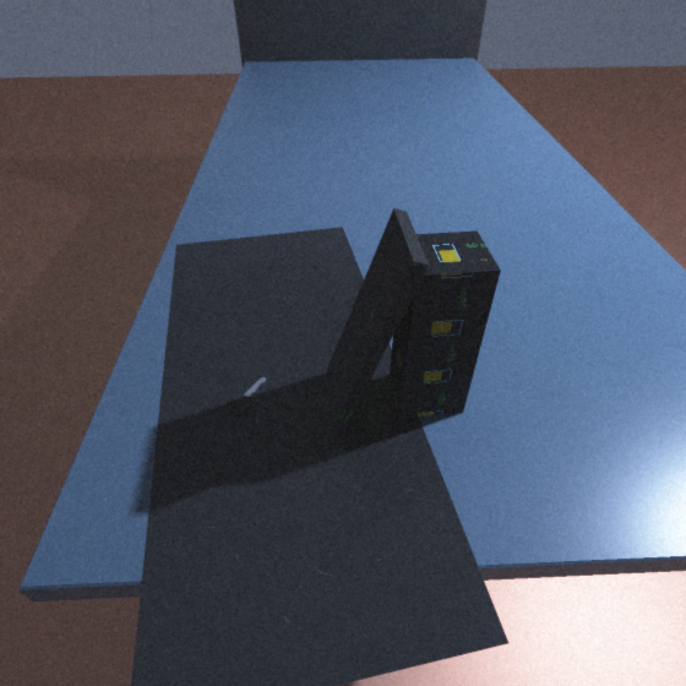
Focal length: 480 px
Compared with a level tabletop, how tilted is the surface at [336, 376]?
72°
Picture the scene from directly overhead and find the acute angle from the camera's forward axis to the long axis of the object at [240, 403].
32°
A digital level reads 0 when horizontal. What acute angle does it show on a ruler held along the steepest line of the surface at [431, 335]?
90°
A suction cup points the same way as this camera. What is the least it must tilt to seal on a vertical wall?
43°
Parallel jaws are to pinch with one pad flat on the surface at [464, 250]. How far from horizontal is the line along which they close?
90°
